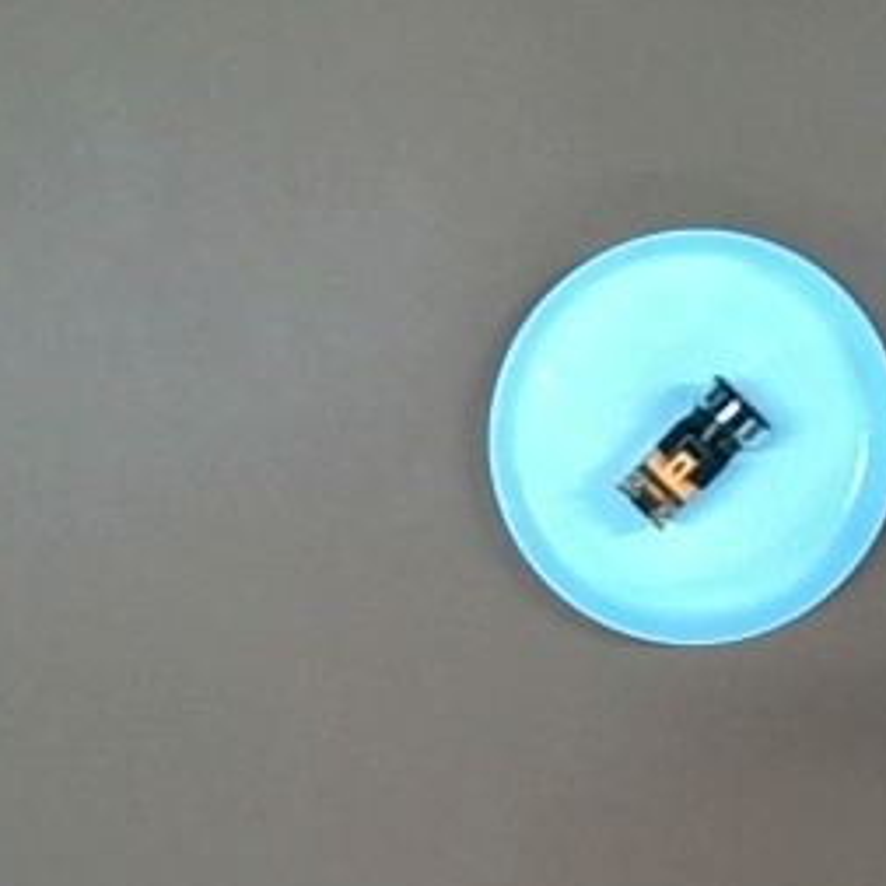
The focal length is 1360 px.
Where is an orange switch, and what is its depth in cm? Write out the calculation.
Location: (684, 453)
Edges: (645, 510), (747, 400)
Apparent size = sqrt((747 - 645)**2 + (510 - 400)**2) = 150 px
Real size ~ 6.7 cm
Depth = focal length * real size / apparent size = 1360 * 6.7 / 150 = 60.7 cm
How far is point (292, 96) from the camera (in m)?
0.607
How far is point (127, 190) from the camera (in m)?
0.614
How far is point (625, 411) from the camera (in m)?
0.623
